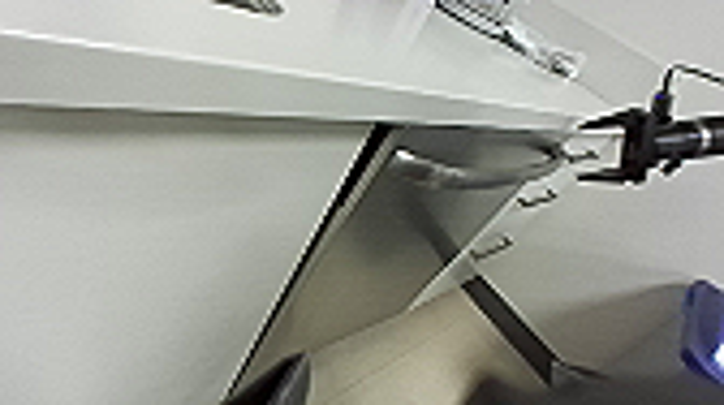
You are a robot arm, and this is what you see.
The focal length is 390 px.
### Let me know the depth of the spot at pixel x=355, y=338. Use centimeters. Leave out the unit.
123.0

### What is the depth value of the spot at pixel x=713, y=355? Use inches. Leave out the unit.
29.5

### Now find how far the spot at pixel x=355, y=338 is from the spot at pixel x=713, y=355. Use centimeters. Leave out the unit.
85.5

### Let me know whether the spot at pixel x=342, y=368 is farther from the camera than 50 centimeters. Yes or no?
yes

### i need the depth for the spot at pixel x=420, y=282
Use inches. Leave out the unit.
43.5

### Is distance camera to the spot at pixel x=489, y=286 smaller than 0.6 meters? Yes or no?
no

